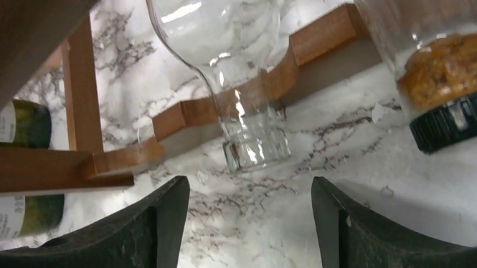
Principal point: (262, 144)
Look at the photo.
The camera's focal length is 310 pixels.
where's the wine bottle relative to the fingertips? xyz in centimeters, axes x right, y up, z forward (-0.1, 3.3, -0.8)
